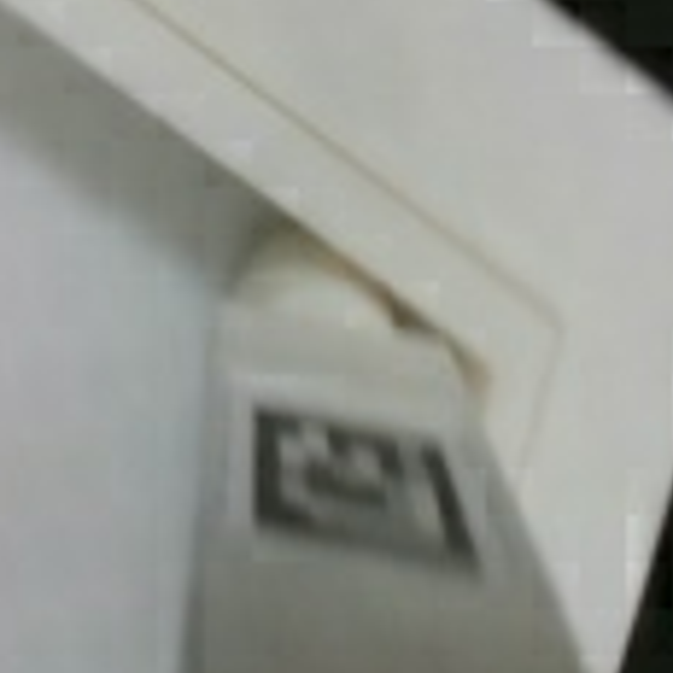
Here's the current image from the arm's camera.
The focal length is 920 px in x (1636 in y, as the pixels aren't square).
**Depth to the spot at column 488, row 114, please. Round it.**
0.12 m

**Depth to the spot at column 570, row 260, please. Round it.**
0.13 m

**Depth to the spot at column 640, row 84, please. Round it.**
0.13 m

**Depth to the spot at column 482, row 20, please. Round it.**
0.12 m

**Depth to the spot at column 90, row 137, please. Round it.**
0.14 m

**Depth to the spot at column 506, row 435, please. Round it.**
0.13 m

